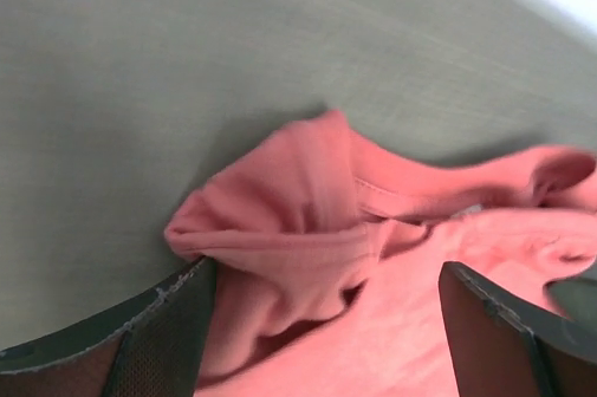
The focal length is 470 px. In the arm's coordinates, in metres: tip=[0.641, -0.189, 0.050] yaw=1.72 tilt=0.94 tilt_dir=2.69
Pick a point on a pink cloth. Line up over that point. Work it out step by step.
Pink cloth: pixel (328, 391)
Going straight down, the gripper lands at: (312, 258)
Gap right in the image ≈ 0.014 m
Gap up in the image ≈ -0.059 m
Image right, in the arm's axes = (cos(yaw), sin(yaw)) = (cos(1.72), sin(1.72)) = (-0.149, 0.989)
Image up, in the arm's axes = (-sin(yaw), cos(yaw)) = (-0.989, -0.149)
Move = gap right · image right + gap up · image up = 0.014 · (-0.149, 0.989) + (-0.059) · (-0.989, -0.149) = (0.056, 0.023) m
New position = tip + move = (0.641, -0.189) + (0.056, 0.023) = (0.697, -0.166) m
Distance to move = √(0.056² + 0.023²) = 0.061 m
Lined up before the move (within 0.02 m)? 0.061 ≥ 0.02, so no
